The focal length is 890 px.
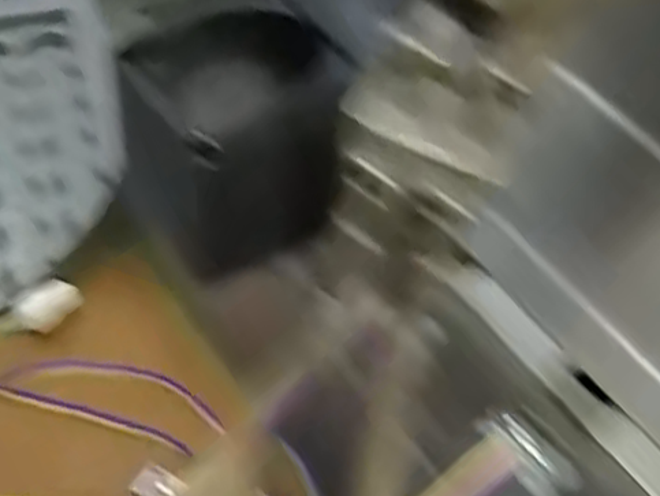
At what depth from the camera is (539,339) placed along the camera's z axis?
0.685 feet

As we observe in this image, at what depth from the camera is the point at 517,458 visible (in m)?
0.195

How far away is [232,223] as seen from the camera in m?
0.239

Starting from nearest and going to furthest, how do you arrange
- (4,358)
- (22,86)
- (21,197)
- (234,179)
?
(234,179) < (4,358) < (21,197) < (22,86)

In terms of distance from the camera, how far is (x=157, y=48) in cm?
26.1

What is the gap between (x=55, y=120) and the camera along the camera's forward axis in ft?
1.765

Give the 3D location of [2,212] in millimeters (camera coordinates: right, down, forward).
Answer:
(-183, -20, 492)

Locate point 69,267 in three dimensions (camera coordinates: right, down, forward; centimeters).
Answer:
(-11.5, 0.8, 38.8)

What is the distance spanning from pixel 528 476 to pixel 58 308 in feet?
0.819

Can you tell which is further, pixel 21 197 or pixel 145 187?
pixel 21 197

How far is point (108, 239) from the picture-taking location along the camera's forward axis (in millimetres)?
385

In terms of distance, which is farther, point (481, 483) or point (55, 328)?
point (55, 328)

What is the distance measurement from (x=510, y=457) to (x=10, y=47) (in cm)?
49.0

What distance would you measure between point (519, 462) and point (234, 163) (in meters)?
0.100

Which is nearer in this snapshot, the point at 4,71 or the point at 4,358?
the point at 4,358

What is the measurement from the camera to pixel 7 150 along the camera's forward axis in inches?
20.51

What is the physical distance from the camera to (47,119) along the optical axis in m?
0.535

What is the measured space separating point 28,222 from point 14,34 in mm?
159

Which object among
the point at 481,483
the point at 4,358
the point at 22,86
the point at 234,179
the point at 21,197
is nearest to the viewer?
the point at 481,483

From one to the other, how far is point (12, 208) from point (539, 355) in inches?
14.45

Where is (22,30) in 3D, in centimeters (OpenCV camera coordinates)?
(-20.3, -14.4, 58.3)

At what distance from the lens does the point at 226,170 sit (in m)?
0.229
